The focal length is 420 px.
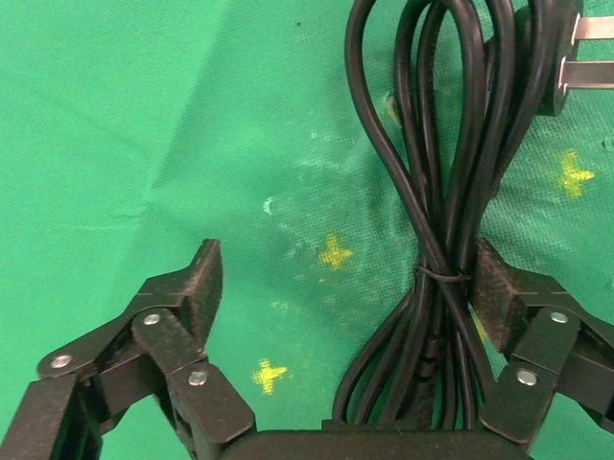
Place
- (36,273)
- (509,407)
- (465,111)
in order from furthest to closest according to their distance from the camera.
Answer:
(36,273)
(465,111)
(509,407)

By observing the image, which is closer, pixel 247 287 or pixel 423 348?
pixel 423 348

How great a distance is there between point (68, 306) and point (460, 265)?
0.609 feet

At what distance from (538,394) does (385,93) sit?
0.12 meters

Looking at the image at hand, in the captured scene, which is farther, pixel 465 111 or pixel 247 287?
pixel 247 287

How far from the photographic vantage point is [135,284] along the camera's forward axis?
19.8 cm

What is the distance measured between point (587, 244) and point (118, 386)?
0.520 feet

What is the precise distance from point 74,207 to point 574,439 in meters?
0.24

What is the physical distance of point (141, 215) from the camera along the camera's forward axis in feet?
0.63

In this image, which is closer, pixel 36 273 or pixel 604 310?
pixel 604 310

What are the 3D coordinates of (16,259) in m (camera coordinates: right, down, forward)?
(-0.147, 0.015, 0.213)

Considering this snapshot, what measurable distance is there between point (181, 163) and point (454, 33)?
121 mm

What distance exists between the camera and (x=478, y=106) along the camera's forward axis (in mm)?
127

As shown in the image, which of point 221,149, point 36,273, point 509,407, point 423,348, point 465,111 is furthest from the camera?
point 36,273

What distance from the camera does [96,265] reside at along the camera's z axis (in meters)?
0.20

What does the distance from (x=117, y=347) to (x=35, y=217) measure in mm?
137

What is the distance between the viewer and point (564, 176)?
147 millimetres

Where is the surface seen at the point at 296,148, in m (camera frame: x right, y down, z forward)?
(-0.004, -0.033, 0.170)

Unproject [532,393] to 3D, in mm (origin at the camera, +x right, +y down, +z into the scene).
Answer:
(45, 33, 81)

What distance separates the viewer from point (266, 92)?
0.561 ft

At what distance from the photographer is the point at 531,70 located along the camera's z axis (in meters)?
0.12

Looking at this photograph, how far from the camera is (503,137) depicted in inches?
5.14

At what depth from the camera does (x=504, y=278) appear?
12.7 cm
